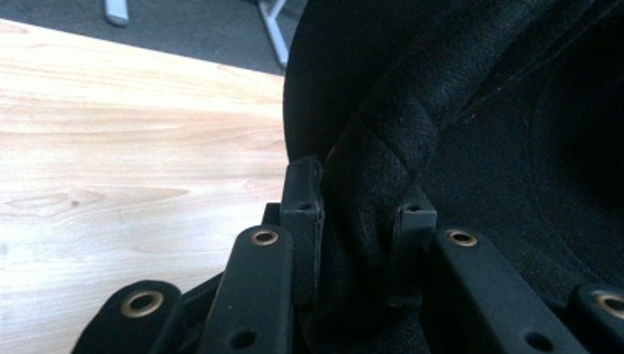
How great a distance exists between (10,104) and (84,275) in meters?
0.16

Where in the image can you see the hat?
(479, 105)

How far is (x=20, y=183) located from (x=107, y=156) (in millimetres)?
66

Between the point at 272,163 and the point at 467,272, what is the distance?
369 mm

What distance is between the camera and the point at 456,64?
8.0 cm

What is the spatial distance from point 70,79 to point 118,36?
106.7 centimetres

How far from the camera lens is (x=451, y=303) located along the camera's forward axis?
0.06m

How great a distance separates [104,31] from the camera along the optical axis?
3.842 feet

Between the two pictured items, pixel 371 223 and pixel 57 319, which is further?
pixel 57 319

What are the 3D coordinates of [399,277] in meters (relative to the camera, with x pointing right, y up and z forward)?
(0.021, -0.025, 0.082)

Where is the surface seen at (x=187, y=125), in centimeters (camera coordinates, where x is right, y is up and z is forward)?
(-14.0, 5.7, 37.6)

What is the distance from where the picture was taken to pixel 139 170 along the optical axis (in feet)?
1.04

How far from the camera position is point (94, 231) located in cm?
26.7

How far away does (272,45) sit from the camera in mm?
1728

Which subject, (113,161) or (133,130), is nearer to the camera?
(113,161)

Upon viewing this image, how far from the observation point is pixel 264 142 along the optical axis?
43.2 cm

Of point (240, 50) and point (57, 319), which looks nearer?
point (57, 319)

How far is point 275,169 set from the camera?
41.9cm
